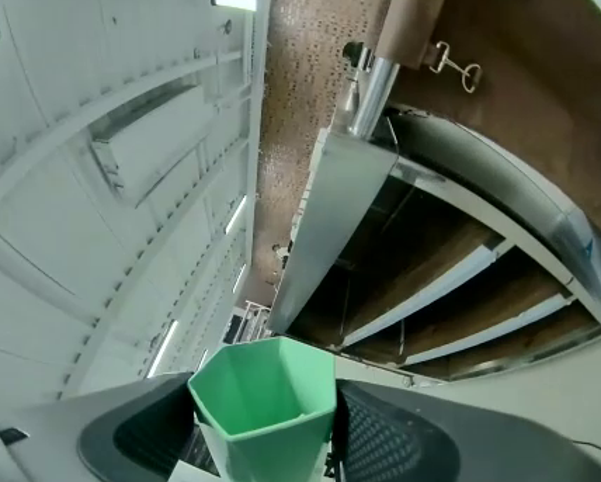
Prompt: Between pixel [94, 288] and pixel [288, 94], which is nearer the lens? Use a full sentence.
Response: Of pixel [288, 94] and pixel [94, 288], the shallower in depth is pixel [94, 288].

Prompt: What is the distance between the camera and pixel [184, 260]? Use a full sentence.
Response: Seen from the camera, pixel [184, 260] lies at a depth of 371 centimeters.

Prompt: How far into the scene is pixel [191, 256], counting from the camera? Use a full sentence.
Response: From where the picture was taken, pixel [191, 256] is about 396 centimeters away.

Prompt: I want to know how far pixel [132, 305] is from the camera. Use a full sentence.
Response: From the lens, pixel [132, 305] is about 237 centimeters away.

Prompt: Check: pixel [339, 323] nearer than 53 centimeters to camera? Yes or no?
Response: No.

